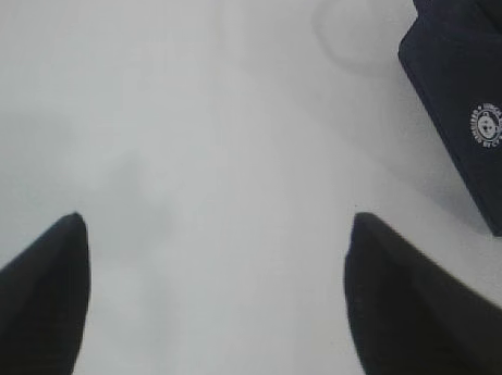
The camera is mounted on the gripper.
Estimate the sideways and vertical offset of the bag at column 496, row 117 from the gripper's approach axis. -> 178mm right and 51mm down
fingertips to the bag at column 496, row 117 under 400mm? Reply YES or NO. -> YES
